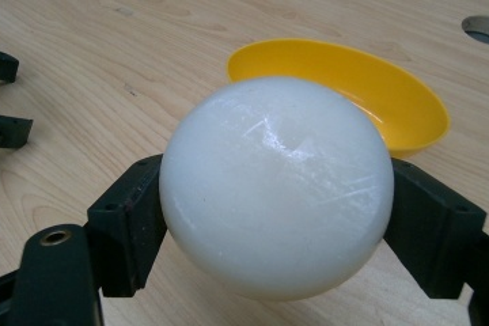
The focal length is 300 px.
Prompt: Tell me if the ball would slide into a 30 millimeters opening without touching the sides. Answer yes or no.
Response: no

Prompt: Tell me the distance from the viewpoint to the ball.
Response: 71 millimeters

Prompt: Tell me the distance from the camera to the shallow yellow plastic bowl.
Response: 175 millimeters

